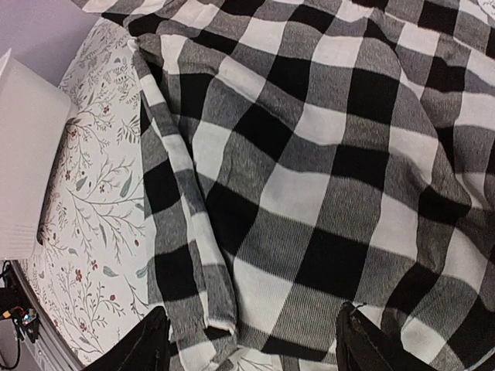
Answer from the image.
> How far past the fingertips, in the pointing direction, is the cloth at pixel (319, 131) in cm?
~14.2 cm
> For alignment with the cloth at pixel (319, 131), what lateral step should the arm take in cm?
right: 5.6 cm
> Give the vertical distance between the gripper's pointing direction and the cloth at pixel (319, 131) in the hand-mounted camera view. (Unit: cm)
up: 3.8 cm
